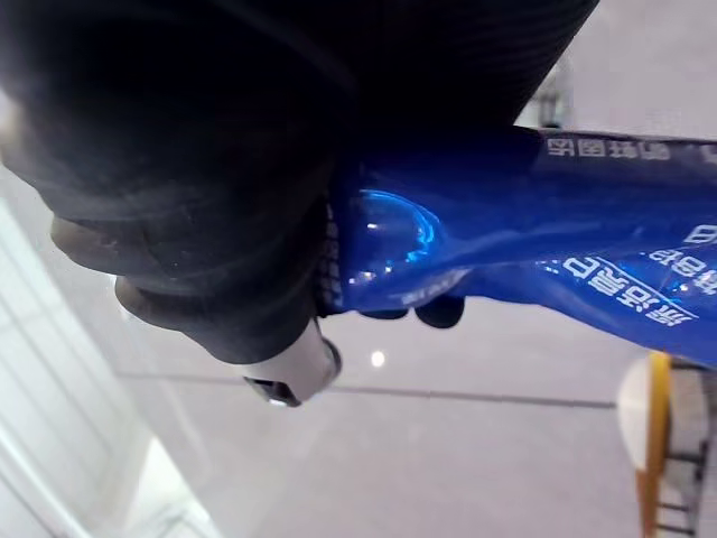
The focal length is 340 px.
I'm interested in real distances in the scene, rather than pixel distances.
### distance from point column 627, row 188 to point column 497, row 444? Roughly is fine. Answer in a sentence.
They're about 63 cm apart.

### How far does point column 627, row 188 lie from the point of view of this shot? Roughly is fine. Tell me briefly.
Roughly 7 cm.

### Farther one, point column 65, row 36 or point column 540, row 485? Answer in a sentence.
That would be point column 540, row 485.

### Roughly how far is point column 455, row 454 from point column 65, row 36 in the actual scene? Roughly is fine. Answer in a sentence.
My estimate is 75 cm.

### Is distance camera to point column 455, row 454 smaller than 100 cm? Yes or no?
yes

### How far off is point column 453, row 491 from whoever took this picture? Roughly is fine. Tell me briefly.
Close to 69 cm.

### In this picture, how far from the camera is point column 145, row 206? Roughly is fine. Answer in a sentence.
I'd estimate 5 cm.

